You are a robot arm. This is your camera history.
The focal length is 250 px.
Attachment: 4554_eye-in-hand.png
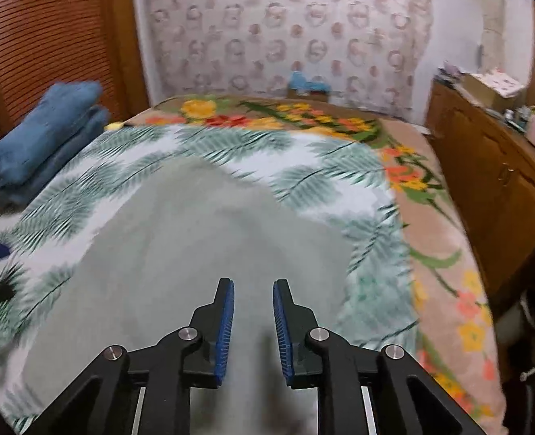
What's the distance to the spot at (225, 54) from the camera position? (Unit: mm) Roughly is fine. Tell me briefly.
Maybe 1669 mm.
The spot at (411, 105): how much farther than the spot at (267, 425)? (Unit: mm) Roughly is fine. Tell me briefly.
Close to 1498 mm.
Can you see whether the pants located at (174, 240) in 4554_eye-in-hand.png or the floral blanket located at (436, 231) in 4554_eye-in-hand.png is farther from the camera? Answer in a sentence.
The floral blanket is the more distant one.
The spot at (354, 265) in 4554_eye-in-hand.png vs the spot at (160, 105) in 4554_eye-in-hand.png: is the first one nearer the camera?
yes
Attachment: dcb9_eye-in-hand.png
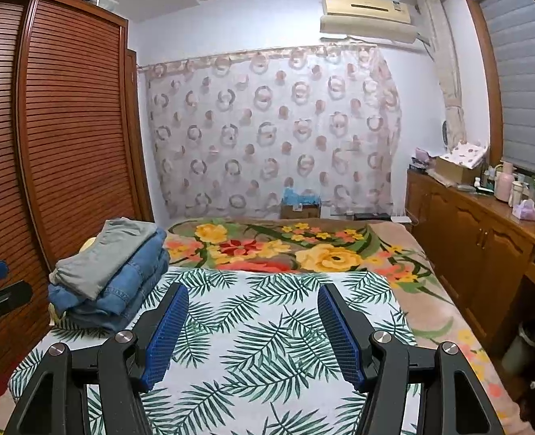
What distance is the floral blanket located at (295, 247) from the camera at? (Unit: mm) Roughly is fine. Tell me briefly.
Estimated at 1249 mm.
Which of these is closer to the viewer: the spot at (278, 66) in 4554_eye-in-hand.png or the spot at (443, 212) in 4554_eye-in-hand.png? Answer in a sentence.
Pretty sure it's the spot at (443, 212) in 4554_eye-in-hand.png.
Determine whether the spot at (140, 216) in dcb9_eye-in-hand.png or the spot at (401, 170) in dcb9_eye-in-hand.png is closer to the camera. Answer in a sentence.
The spot at (140, 216) in dcb9_eye-in-hand.png is closer to the camera.
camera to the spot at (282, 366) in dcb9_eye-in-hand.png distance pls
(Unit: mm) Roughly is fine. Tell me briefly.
Somewhere near 303 mm.
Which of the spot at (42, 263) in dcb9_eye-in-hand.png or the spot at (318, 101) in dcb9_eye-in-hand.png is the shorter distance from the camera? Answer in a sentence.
It looks like the spot at (42, 263) in dcb9_eye-in-hand.png is nearer.
